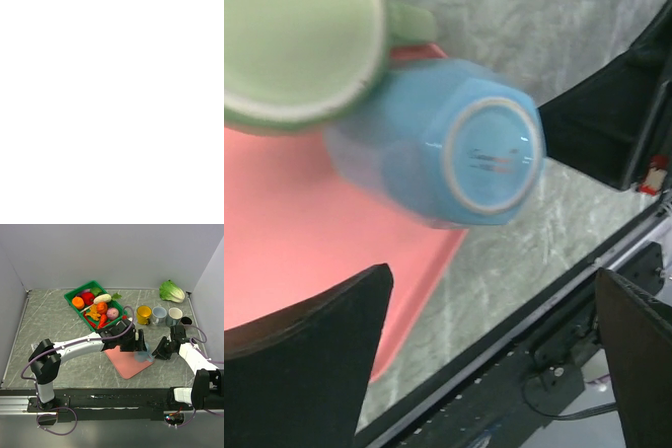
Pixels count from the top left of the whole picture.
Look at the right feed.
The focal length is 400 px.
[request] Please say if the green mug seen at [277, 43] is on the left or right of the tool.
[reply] left
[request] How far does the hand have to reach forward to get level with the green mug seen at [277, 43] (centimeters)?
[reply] 4.3 cm
